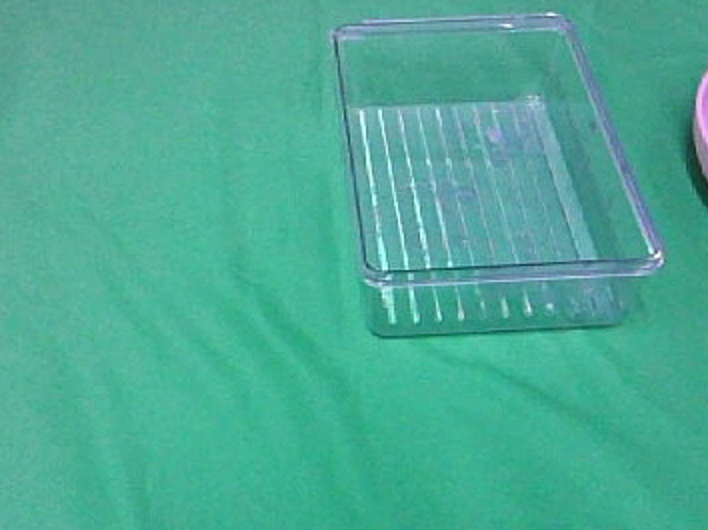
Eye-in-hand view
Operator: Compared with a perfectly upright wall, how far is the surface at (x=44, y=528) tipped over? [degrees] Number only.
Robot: 90
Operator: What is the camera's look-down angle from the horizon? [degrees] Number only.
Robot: 47
